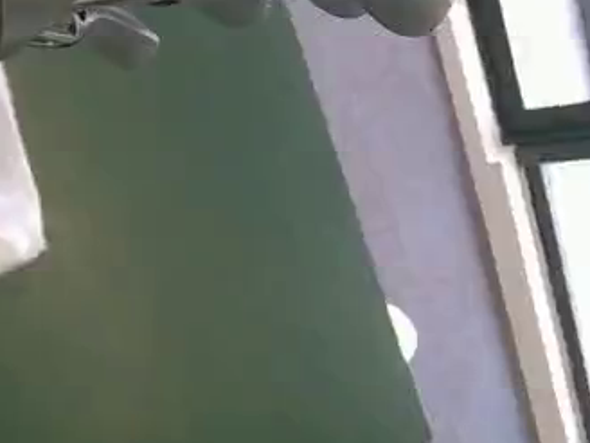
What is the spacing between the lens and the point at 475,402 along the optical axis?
2.456 meters

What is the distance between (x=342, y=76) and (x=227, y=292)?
1.495 m

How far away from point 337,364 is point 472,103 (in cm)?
195.9

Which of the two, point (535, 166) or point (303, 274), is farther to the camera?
point (535, 166)

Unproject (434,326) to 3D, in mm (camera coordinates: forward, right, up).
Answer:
(2268, 398, -304)

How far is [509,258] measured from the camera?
264.1 centimetres

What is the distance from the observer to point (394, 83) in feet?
7.172

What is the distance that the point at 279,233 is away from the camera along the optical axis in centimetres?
59.5

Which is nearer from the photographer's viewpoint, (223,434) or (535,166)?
(223,434)

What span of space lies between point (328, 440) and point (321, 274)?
133 mm

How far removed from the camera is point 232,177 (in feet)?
1.820

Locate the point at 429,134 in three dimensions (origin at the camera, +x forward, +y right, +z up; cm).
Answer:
(233.3, 39.5, 26.2)

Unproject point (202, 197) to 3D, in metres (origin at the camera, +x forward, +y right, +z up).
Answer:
(0.524, -0.064, 0.017)

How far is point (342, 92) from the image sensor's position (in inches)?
77.14

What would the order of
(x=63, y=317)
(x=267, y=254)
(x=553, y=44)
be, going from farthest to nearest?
(x=553, y=44)
(x=267, y=254)
(x=63, y=317)

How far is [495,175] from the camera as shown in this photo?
255.8 cm

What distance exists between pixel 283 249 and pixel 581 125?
2.186 metres

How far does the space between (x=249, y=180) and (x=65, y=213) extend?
0.579 feet

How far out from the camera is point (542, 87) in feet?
8.557

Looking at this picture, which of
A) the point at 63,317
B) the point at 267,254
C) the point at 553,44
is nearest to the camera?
the point at 63,317

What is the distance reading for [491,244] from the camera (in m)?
2.646

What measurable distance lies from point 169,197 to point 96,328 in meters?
0.103
